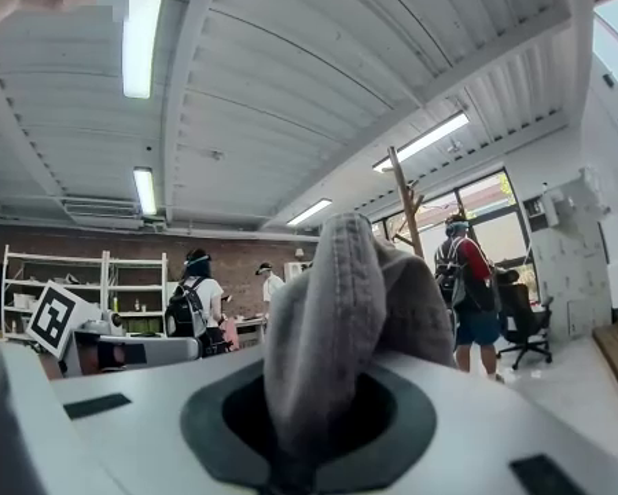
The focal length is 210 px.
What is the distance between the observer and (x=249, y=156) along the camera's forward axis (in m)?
2.462

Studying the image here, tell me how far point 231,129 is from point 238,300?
349.2 centimetres

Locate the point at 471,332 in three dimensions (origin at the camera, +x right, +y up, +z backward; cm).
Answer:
(126.6, -67.9, -131.4)

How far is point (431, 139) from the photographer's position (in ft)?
5.954

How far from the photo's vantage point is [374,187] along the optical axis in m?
3.759

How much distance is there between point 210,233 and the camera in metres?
4.009

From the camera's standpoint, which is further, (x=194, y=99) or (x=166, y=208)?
(x=166, y=208)

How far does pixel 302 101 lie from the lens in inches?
67.99

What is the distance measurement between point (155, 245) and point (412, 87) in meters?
4.910

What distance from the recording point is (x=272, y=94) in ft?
5.273

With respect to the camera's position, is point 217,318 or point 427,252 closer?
point 217,318

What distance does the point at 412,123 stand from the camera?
207.7cm

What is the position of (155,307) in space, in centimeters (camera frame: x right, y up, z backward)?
(-268.4, -107.1, -313.2)

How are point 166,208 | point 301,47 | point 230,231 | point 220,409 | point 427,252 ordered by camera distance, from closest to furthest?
point 220,409, point 301,47, point 166,208, point 427,252, point 230,231

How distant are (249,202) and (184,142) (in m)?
1.856

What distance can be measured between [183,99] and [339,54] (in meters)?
1.421

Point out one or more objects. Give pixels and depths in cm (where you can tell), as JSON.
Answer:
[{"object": "coat rack", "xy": [408, 202], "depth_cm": 72.2}, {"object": "cap", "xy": [345, 296]}]

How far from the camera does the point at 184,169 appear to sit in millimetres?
2493
